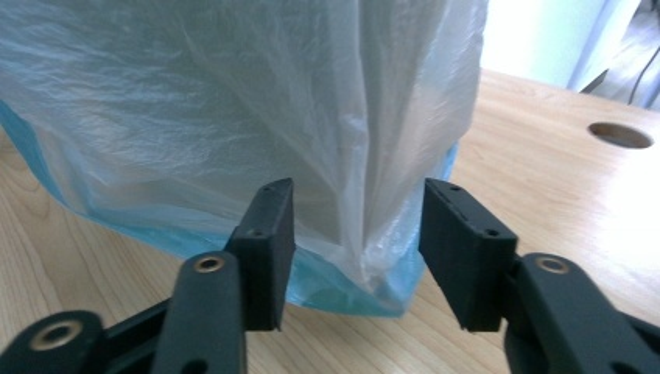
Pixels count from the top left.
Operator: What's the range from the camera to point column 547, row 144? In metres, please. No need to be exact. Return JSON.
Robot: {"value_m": 0.30}
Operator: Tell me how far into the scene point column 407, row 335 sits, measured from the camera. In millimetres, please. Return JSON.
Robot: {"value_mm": 167}
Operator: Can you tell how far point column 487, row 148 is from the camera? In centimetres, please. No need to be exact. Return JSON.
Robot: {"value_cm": 30}
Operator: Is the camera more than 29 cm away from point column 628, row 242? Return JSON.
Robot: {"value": false}
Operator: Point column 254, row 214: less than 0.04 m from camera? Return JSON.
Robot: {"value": false}
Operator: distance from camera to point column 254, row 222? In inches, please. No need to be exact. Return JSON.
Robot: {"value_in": 3}
